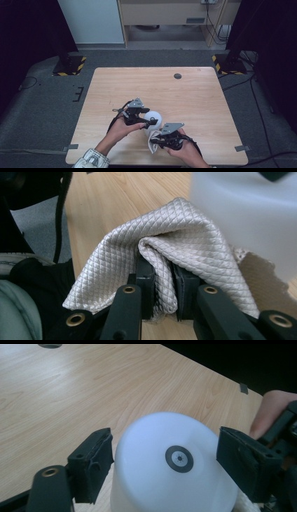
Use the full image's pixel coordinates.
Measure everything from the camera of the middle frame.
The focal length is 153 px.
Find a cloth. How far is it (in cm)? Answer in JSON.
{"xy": [175, 252], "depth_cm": 8.2}
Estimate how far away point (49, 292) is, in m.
0.24
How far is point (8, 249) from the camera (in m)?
0.31
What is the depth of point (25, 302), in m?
0.22
